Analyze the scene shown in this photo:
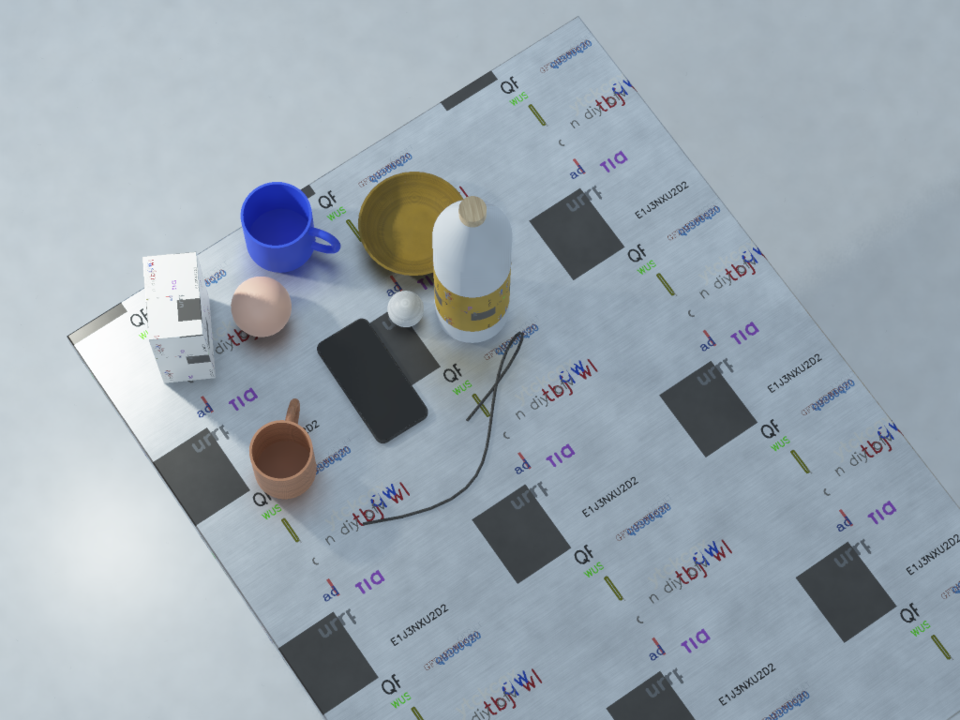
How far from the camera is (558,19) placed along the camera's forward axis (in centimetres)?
386.6

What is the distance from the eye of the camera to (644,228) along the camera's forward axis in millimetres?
3105

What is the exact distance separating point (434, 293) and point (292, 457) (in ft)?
0.825

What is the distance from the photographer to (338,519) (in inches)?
117.60

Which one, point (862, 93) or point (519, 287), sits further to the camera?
point (862, 93)

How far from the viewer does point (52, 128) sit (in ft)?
12.481

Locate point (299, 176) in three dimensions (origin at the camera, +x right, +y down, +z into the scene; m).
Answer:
(-0.263, -0.268, 3.782)

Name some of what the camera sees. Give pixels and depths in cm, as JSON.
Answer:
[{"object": "phone", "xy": [372, 381], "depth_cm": 303.3}, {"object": "box", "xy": [179, 317], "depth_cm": 290.3}]

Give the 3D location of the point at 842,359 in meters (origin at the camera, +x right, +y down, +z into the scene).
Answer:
(0.427, -0.001, 3.053)

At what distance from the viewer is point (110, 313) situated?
10.063ft

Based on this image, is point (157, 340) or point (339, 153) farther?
point (339, 153)

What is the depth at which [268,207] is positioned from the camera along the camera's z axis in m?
3.096

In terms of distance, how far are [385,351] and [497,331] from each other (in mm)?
133

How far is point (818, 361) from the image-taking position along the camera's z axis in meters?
3.052

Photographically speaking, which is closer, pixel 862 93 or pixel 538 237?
pixel 538 237

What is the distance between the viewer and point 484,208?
2777 millimetres

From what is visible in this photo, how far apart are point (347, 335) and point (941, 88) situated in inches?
47.45

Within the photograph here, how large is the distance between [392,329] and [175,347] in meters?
0.277
